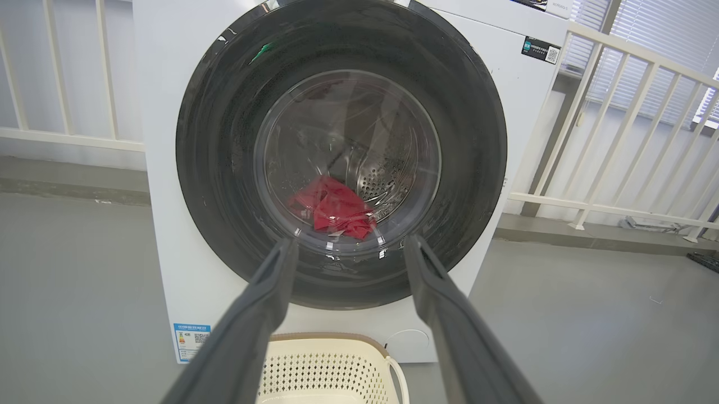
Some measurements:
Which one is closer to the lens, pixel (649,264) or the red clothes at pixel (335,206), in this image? the red clothes at pixel (335,206)
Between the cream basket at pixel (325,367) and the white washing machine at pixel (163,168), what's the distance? Estimated: 17.4 in.
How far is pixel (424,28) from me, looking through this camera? About 12.5 in from the camera.
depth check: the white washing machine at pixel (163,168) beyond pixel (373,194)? no
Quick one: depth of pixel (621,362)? Its depth is about 27.5 in.
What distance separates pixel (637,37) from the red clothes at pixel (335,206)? approx 60.9 in
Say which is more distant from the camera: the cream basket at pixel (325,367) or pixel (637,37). Pixel (637,37) is further.
